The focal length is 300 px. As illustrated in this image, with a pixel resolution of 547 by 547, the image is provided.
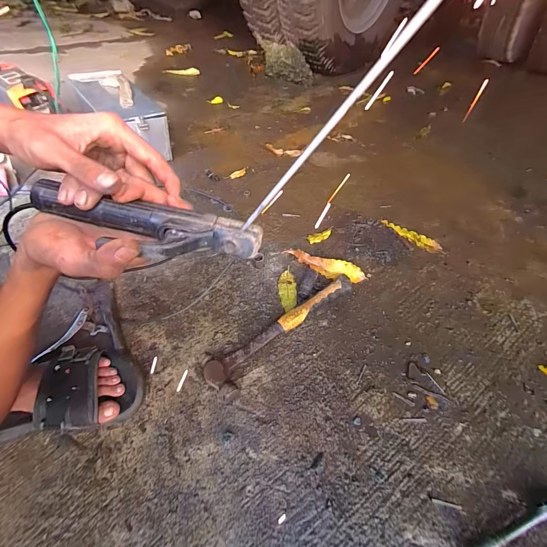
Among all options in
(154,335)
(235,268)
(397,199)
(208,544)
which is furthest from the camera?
(397,199)

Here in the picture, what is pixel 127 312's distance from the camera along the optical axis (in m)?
0.568

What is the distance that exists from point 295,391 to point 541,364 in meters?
0.434

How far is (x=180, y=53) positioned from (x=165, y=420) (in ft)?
5.802

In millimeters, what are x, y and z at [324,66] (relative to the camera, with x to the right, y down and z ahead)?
(229, -929, 1326)

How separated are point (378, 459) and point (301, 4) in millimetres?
1447

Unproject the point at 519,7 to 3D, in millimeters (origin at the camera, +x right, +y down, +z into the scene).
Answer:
(1085, -1172, 1303)

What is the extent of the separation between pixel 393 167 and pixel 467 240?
1.121 feet

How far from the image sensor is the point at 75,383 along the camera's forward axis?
1.414 feet

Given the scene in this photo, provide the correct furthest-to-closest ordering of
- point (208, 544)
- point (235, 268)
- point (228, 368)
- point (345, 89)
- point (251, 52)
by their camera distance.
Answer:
1. point (251, 52)
2. point (345, 89)
3. point (235, 268)
4. point (228, 368)
5. point (208, 544)

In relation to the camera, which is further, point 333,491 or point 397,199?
point 397,199

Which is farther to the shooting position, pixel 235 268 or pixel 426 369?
pixel 235 268

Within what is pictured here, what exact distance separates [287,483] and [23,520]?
1.180 feet

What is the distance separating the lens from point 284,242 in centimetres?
68.1

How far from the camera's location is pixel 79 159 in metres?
0.220

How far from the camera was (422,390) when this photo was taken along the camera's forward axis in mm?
482

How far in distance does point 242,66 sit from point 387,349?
1.516 m

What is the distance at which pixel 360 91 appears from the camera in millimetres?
176

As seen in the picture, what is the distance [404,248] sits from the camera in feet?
2.237

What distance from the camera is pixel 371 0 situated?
1.301 metres

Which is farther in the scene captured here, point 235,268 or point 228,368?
point 235,268

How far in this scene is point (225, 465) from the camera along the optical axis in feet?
1.368

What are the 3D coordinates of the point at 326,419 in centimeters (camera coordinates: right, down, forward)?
(8.0, 22.3, 45.1)
